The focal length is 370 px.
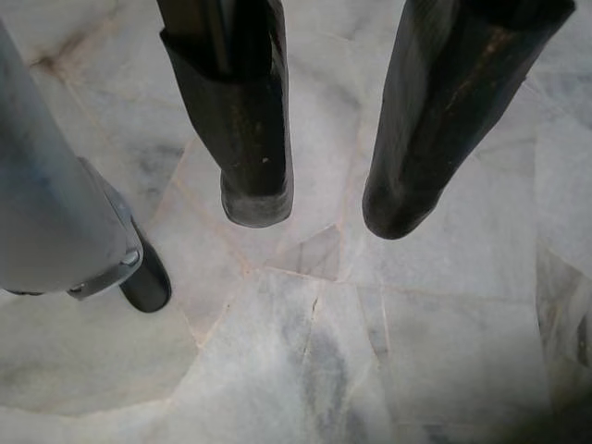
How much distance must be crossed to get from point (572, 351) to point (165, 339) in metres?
0.772

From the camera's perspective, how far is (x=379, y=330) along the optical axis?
635 millimetres

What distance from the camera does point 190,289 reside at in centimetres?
57.9

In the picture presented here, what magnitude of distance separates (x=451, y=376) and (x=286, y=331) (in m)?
0.317

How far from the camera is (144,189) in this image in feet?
1.896

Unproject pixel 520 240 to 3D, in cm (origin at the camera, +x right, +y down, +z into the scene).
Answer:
(43.9, 2.9, 71.4)

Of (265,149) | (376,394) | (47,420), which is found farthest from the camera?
(376,394)

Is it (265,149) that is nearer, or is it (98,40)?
(265,149)

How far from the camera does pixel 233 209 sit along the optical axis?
87 millimetres

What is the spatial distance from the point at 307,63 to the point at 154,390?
60.7 centimetres

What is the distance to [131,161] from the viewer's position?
578mm

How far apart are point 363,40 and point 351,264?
423mm

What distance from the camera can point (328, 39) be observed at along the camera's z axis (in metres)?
0.670

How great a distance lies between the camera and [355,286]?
0.635 meters

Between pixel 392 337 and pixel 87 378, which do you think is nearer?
pixel 87 378

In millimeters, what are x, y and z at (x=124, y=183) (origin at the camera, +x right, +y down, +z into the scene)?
(-275, -67, 573)

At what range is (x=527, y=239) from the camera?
0.718 meters

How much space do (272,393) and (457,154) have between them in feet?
1.970

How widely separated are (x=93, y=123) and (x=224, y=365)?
43.8 centimetres

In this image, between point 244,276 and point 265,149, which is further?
point 244,276

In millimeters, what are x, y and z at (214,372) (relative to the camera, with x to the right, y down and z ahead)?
(-133, 232, 573)

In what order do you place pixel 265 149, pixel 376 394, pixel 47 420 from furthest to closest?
1. pixel 376 394
2. pixel 47 420
3. pixel 265 149

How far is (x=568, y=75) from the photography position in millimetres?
810
